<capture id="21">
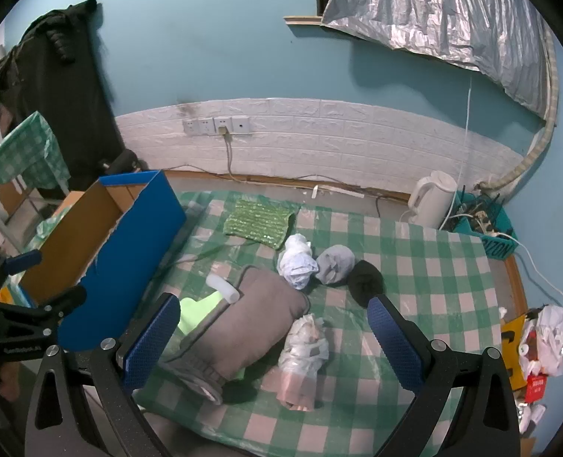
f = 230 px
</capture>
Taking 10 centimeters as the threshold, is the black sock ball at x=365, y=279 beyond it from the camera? Yes
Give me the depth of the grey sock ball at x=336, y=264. In camera coordinates, the grey sock ball at x=336, y=264 has a depth of 29.8 centimeters.
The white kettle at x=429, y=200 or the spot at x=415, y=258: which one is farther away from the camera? Comparing the white kettle at x=429, y=200 with the spot at x=415, y=258, the object at greater depth is the white kettle at x=429, y=200.
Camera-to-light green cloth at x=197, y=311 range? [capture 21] Looking through the camera, the light green cloth at x=197, y=311 is about 29.6 centimeters away.
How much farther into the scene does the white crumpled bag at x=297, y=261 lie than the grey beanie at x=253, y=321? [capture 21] The white crumpled bag at x=297, y=261 is more remote from the camera than the grey beanie at x=253, y=321 by 5.0 centimeters.
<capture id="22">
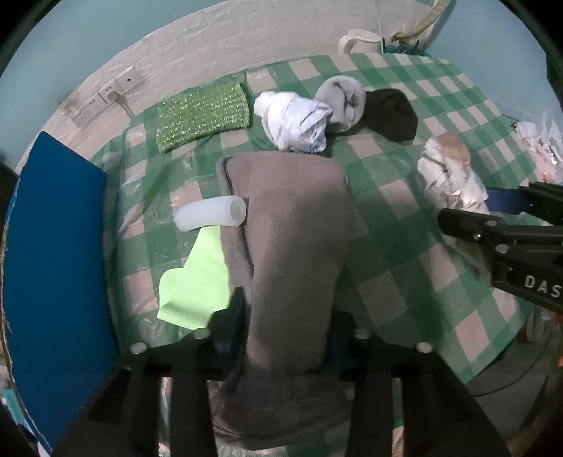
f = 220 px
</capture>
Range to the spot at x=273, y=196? The estimated depth of the spot at x=273, y=196 from the camera is 12.9 centimeters.
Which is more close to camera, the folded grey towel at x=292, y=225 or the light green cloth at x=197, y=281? Looking at the folded grey towel at x=292, y=225 and the light green cloth at x=197, y=281, what sits nearer the lens is the folded grey towel.
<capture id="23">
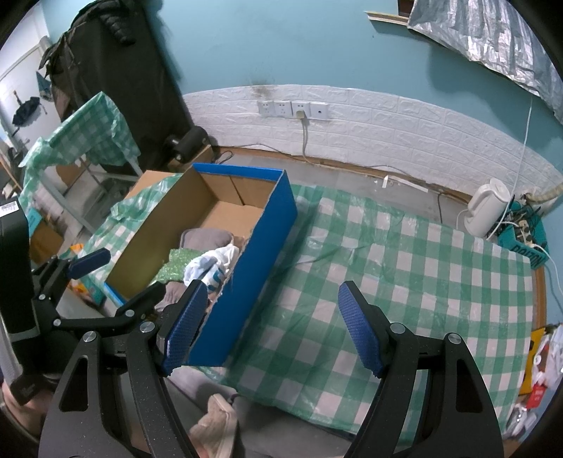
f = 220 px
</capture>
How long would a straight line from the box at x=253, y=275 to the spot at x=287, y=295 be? The vector from the box at x=253, y=275 to the spot at x=287, y=295 has a length of 6.8 centimeters.
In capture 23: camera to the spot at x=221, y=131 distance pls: The depth at the spot at x=221, y=131 is 115.3 centimeters.
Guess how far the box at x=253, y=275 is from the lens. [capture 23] The depth of the box at x=253, y=275 is 30.1 centimeters.
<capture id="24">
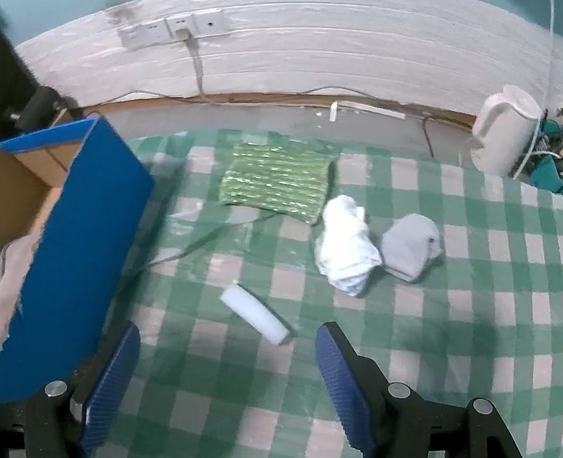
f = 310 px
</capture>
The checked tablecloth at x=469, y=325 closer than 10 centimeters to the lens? No
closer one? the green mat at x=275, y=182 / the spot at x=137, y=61 Of the green mat at x=275, y=182 and the spot at x=137, y=61, nearest the camera position is the green mat at x=275, y=182.
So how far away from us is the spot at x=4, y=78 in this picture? Measured from the camera, the spot at x=4, y=78 is 71.5 centimeters away.
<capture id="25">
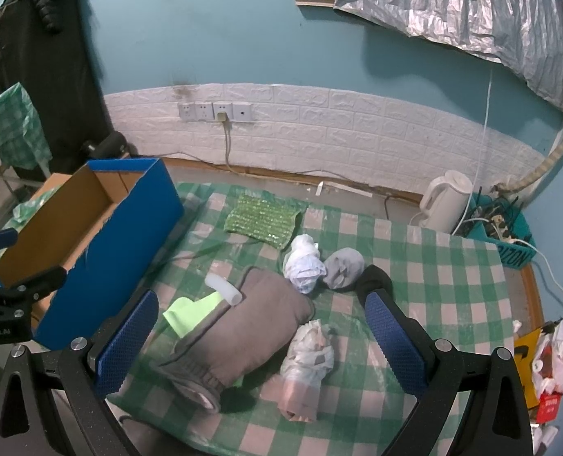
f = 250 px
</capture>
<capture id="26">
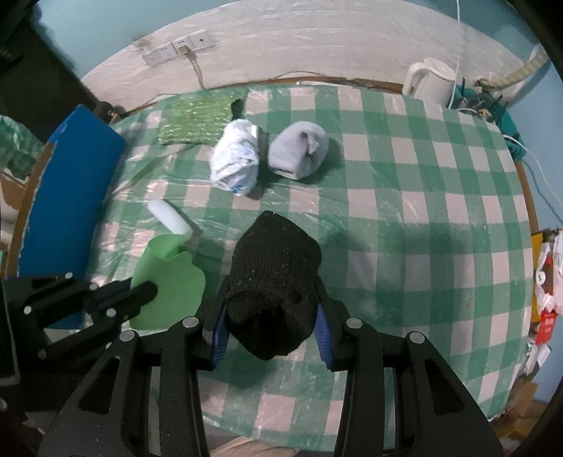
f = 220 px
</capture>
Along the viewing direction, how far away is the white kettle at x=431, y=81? The white kettle at x=431, y=81 has a depth from the camera of 40.7 centimeters.
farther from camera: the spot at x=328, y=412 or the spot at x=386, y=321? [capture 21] Measured from the camera, the farther of the spot at x=328, y=412 and the spot at x=386, y=321 is the spot at x=328, y=412.
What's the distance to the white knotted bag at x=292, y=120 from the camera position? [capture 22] Measured from the camera, the white knotted bag at x=292, y=120 is 14.9 centimeters away.
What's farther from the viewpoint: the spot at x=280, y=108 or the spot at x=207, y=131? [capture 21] Depth comparison of the spot at x=280, y=108 and the spot at x=207, y=131: the farther is the spot at x=207, y=131.
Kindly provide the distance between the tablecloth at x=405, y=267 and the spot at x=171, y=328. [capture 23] Going straight from the tablecloth at x=405, y=267 to the spot at x=171, y=328 covers 37.9 centimeters.
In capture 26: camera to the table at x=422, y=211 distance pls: The camera sees the table at x=422, y=211 at a depth of 18.7 centimeters.
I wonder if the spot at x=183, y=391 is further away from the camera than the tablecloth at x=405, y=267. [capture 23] Yes
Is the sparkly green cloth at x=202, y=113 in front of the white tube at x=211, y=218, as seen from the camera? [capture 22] No
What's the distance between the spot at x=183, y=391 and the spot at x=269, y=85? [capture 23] The straight-line distance between the spot at x=183, y=391 and the spot at x=269, y=85 is 124.5 centimeters.
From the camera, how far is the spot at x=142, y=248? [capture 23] The photo places the spot at x=142, y=248 at a depth of 36.0 centimeters.
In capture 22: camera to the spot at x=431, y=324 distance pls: Measured from the camera, the spot at x=431, y=324 is 12.6 centimeters away.
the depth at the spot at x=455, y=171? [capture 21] The z-distance from the camera to the spot at x=455, y=171 is 76.8 centimeters.
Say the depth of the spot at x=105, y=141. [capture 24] The distance between the lens and the spot at x=105, y=141 is 24.8 centimeters.
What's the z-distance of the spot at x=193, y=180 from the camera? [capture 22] The spot at x=193, y=180 has a depth from the camera of 18.6 centimeters.
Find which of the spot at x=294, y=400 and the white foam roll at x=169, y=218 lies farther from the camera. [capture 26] Between the spot at x=294, y=400 and the white foam roll at x=169, y=218, the one lying at greater depth is the white foam roll at x=169, y=218.
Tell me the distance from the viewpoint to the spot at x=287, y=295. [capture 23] Judging by eye, the spot at x=287, y=295 is 33.0 centimeters from the camera.
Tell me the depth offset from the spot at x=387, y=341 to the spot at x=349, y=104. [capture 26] The additional distance from the camera to the spot at x=349, y=104, beyond the spot at x=387, y=341, is 15.7 centimeters.
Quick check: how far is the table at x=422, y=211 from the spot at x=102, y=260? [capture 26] Measured in 3D, the distance from the table at x=422, y=211 to the spot at x=102, y=260 is 38.3 centimeters.
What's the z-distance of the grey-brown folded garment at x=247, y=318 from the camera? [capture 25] Looking through the camera, the grey-brown folded garment at x=247, y=318 is about 27.3 centimeters away.
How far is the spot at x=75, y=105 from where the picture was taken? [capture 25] The depth at the spot at x=75, y=105 is 78.9 centimeters.
